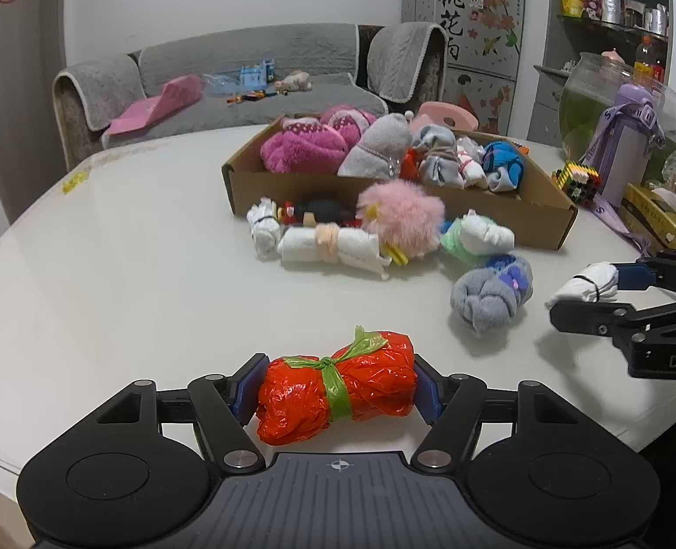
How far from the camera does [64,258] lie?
0.24 m

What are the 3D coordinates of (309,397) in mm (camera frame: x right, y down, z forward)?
(-11, 46, 117)

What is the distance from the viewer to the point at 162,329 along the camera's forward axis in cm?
18.6

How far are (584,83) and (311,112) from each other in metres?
0.90

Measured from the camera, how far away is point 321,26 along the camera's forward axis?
4.268 ft

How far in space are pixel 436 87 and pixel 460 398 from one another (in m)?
1.30

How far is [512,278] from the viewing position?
0.18 meters

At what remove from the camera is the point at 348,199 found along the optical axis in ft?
0.85

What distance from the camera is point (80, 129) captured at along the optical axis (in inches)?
36.58

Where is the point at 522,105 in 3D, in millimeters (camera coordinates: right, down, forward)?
(881, -824, 1241)

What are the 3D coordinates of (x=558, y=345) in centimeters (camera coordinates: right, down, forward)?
(14.8, 4.6, 18.1)

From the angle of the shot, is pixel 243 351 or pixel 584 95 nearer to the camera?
pixel 243 351

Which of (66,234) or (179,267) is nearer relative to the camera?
(179,267)

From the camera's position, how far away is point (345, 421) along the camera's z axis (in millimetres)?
147

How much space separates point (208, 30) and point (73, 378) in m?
1.85

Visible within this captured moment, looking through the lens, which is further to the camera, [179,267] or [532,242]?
[532,242]

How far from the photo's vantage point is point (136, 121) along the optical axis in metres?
0.99

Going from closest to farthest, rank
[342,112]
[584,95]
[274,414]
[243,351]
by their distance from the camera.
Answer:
[274,414] → [243,351] → [342,112] → [584,95]

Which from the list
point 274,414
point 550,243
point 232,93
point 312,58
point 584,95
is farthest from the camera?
point 312,58

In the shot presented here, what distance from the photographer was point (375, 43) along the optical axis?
3.937ft

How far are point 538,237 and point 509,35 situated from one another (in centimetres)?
149.6

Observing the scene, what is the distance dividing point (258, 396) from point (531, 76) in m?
1.68

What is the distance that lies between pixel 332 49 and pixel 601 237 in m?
1.55
